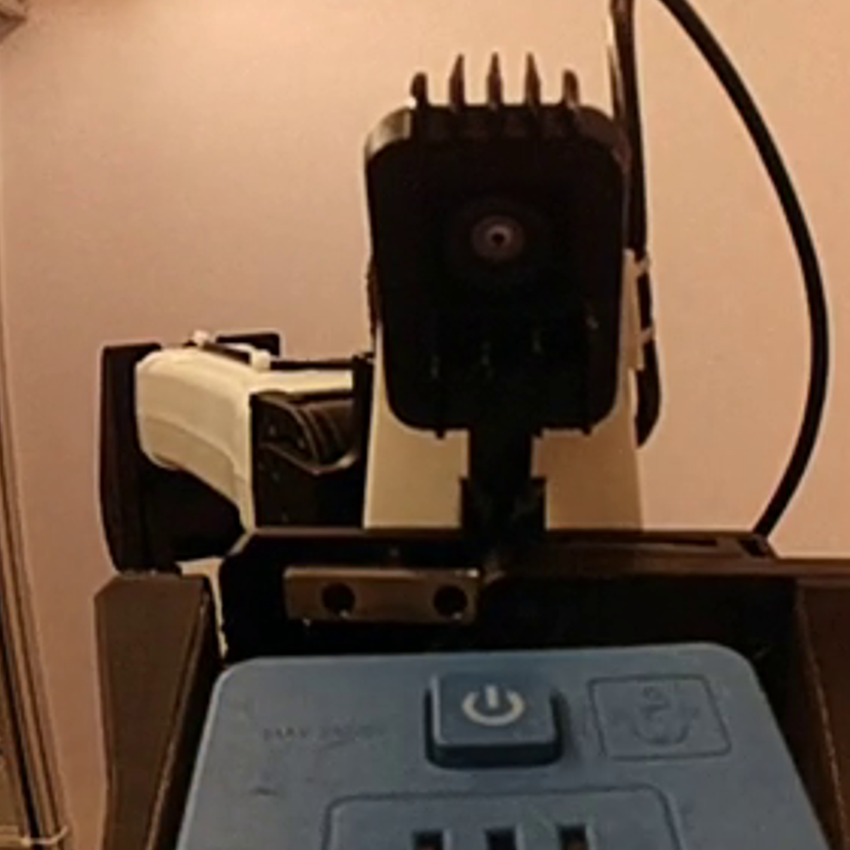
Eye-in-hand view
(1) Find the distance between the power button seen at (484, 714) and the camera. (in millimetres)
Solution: 102
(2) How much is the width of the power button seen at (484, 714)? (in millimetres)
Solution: 12
